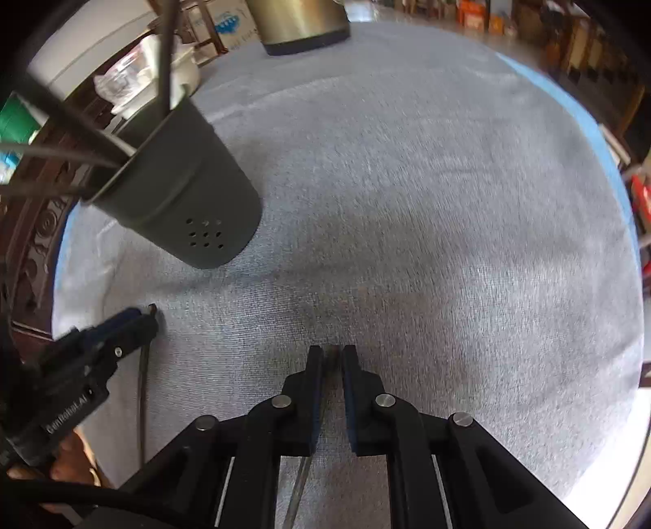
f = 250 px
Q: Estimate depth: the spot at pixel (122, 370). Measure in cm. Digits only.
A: 14.7
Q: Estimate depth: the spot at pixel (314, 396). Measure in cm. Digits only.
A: 8.4
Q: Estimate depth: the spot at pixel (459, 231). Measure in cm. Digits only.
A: 12.7
